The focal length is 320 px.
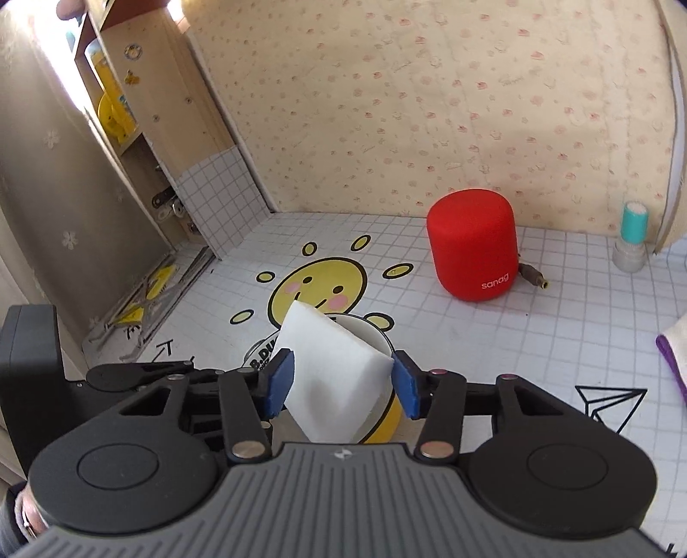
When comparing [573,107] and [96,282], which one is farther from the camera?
[96,282]

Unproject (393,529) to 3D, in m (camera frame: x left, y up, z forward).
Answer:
(-0.007, -0.037, 0.037)

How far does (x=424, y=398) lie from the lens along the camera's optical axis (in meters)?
0.089

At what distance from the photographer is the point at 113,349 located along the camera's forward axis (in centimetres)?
43.7

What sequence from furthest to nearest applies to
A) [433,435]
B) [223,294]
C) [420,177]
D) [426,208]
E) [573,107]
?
[223,294], [426,208], [420,177], [573,107], [433,435]

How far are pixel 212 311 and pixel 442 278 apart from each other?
0.302 metres

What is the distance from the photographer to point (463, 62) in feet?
0.770

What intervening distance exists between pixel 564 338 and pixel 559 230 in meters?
0.151

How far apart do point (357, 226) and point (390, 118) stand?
164 millimetres

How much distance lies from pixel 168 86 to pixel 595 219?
605 mm

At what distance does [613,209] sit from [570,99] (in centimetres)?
12.4

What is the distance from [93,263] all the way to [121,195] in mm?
153

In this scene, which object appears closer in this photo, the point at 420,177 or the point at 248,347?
the point at 248,347

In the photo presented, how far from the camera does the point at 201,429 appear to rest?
14.1cm

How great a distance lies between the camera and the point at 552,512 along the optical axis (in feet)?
0.108

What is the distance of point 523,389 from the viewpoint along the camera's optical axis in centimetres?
7.7

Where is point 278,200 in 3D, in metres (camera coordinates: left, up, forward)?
(0.119, 0.144, 0.561)

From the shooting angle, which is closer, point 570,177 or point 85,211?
point 570,177

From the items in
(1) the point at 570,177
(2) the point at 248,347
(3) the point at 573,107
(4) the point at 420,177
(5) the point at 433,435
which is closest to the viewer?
(5) the point at 433,435

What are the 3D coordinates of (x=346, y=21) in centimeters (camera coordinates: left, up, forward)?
(-0.2, 26.8, 25.3)

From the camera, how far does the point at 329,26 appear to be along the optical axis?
0.873 feet

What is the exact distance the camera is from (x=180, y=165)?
1.406ft

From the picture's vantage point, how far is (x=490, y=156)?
0.293 m
